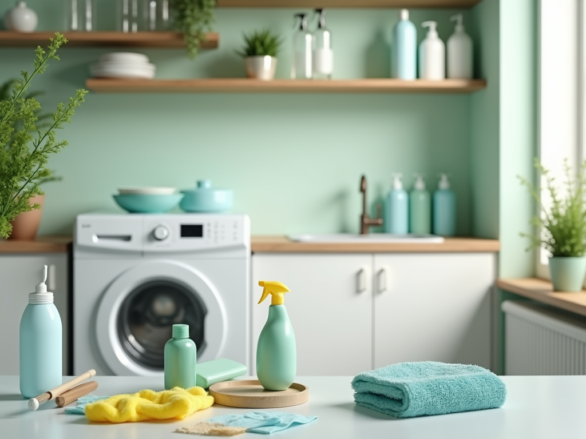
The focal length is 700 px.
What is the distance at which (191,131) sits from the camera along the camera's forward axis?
11.6ft

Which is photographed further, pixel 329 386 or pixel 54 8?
pixel 54 8

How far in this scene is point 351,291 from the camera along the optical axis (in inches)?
119

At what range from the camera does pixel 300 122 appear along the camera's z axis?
140 inches

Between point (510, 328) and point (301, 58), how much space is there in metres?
1.57

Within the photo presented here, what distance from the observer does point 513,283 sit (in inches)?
114

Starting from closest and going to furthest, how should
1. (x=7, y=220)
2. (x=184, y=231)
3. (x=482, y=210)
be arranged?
(x=7, y=220) < (x=184, y=231) < (x=482, y=210)

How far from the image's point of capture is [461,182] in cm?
363

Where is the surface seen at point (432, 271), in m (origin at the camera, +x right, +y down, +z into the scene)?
(0.61, 0.23, 3.05)

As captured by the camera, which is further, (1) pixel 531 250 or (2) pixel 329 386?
(1) pixel 531 250

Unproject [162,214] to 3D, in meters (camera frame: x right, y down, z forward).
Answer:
(-0.56, -0.02, 2.98)

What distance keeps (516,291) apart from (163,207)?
1532 millimetres

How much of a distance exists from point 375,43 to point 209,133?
37.8 inches

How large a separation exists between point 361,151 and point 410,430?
2.65m

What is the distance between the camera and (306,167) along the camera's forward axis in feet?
11.7

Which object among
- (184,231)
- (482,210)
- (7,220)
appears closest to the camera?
(7,220)

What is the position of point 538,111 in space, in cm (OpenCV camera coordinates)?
(111, -49, 317)

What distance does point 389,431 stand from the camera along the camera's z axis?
1.01 meters

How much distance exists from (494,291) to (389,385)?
2.09 metres

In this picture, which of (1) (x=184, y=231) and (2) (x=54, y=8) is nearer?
(1) (x=184, y=231)

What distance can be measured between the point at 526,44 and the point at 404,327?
54.8 inches

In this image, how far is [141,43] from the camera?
3.39 metres

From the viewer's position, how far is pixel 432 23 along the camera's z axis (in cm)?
341
